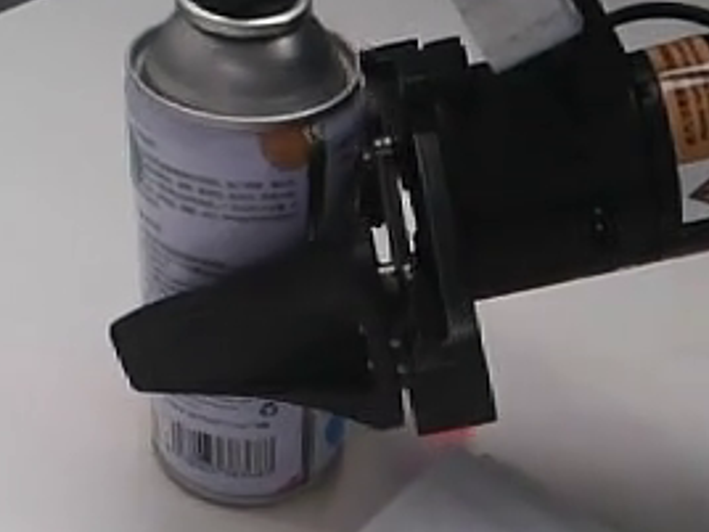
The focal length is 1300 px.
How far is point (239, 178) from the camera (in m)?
0.32
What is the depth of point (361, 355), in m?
0.34
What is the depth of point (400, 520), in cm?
41.3
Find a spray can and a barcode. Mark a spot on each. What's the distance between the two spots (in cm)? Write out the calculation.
Spray can: at (244, 107), depth ≈ 31.6 cm
Barcode: at (234, 456), depth ≈ 39.2 cm
Offset across the image ≈ 8.6 cm
Depth offset = 39.2 − 31.6 = 7.6 cm
Total distance = √(offset across the image² + depth offset²) = √(8.6² + 7.6²) = 11.5 cm
